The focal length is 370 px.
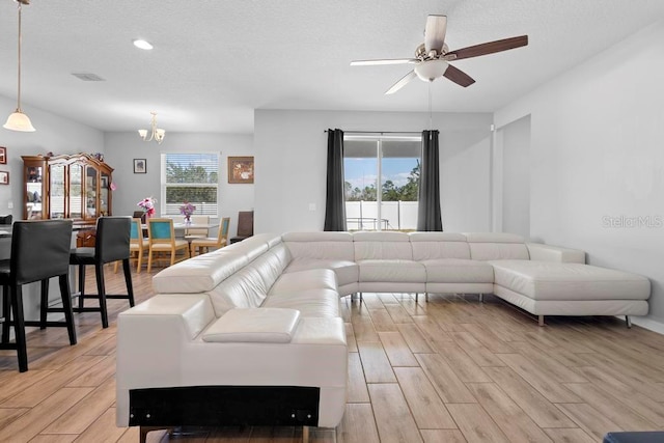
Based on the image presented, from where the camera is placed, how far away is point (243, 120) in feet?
22.9

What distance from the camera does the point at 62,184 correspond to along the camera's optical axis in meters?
6.19

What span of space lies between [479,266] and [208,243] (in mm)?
4540

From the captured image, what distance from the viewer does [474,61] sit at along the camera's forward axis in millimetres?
4023

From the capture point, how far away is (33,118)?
5.98 m

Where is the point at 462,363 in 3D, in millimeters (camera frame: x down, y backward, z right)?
(949, -2486, 869)

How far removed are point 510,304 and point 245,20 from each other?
3922mm

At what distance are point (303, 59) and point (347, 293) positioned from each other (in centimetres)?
253

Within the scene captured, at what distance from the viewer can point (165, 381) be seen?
1.50 m

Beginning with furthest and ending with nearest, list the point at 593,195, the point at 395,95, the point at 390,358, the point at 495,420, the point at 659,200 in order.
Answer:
the point at 395,95 → the point at 593,195 → the point at 659,200 → the point at 390,358 → the point at 495,420

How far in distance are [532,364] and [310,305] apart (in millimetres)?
1539

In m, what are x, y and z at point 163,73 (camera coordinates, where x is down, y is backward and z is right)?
(-1.75, -4.38, -1.98)

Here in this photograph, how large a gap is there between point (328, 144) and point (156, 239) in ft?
10.5

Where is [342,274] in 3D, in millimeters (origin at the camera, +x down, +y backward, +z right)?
(562, -3959, 116)

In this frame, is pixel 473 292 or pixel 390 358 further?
pixel 473 292

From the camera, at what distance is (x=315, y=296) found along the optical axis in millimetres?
2576

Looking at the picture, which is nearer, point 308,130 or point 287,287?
point 287,287

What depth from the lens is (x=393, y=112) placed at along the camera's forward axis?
614 centimetres

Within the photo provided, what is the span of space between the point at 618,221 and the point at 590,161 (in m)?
0.74

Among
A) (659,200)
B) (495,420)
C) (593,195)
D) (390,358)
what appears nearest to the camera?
(495,420)

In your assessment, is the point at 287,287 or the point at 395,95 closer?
the point at 287,287

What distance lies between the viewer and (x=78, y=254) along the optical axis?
321cm

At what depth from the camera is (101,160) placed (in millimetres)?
7270
